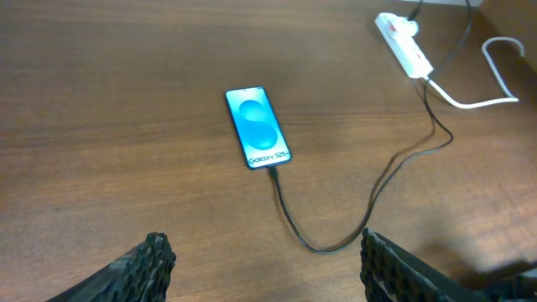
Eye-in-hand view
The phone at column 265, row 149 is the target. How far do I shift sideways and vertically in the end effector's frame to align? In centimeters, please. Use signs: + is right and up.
-0.6, -12.1
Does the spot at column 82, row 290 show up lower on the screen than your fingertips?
yes
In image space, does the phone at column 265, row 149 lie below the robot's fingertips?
no
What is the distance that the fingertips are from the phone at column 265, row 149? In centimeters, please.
35.2
